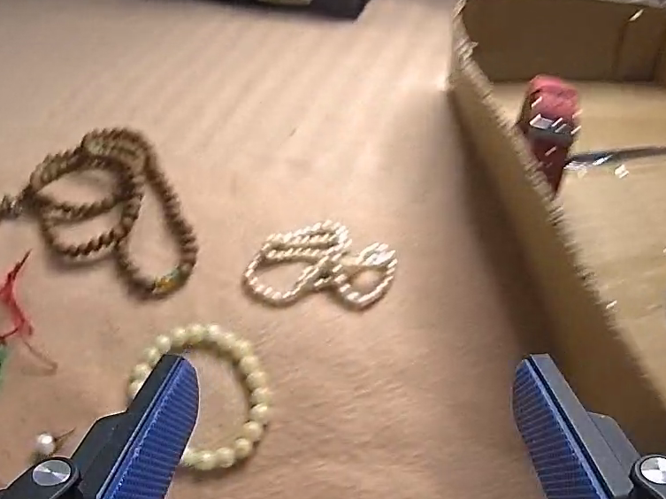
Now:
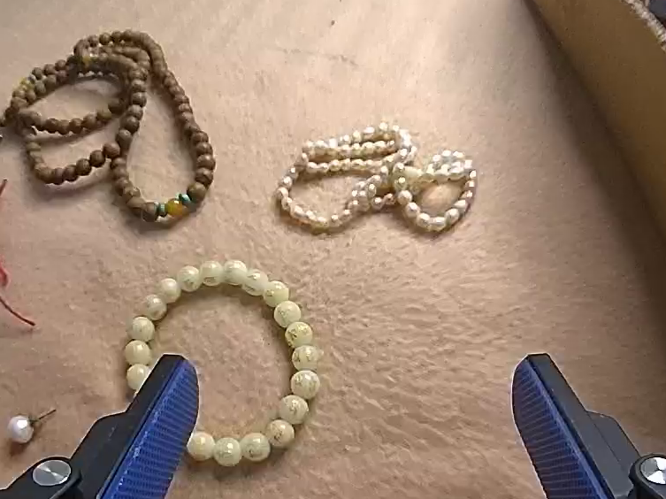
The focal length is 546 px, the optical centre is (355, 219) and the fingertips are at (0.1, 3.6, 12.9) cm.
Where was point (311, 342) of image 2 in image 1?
[266, 385]
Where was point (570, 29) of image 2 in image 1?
[481, 142]
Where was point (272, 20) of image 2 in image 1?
[244, 127]
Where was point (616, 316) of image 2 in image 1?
[494, 371]
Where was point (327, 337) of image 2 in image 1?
[278, 382]
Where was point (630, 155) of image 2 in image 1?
[518, 246]
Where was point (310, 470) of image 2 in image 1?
[263, 475]
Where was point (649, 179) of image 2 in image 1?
[529, 266]
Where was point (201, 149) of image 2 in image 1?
[187, 237]
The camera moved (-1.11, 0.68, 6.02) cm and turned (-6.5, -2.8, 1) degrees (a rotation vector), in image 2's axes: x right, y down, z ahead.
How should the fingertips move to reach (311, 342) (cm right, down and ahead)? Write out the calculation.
Match in image 1: (266, 385)
Lens distortion: too large to triangulate
Depth ~ 14.9 cm
Right of the camera = (x - centre x) * depth / focal length = (311 - 355) * 14.9 / 546 = -1.2 cm
Down from the camera = (y - centre y) * depth / focal length = (342 - 219) * 14.9 / 546 = 3.4 cm
Offset = (right, down, depth) - fingertips = (-1.2, 3.4, 14.9) - (0.1, 3.6, 12.9) = (-1.3, -0.2, 2.0) cm
Between the fingers? no
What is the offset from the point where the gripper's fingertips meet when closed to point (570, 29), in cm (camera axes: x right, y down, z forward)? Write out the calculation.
Match in image 1: (481, 142)
Lens distortion: too large to triangulate
Depth ~ 19.7 cm
Right of the camera ~ 8.6 cm
Down from the camera ~ -7.6 cm
Offset = (right, down, depth) - fingertips = (8.6, -7.6, 19.7) - (0.1, 3.6, 12.9) = (8.5, -11.2, 6.8) cm
Between the fingers? no
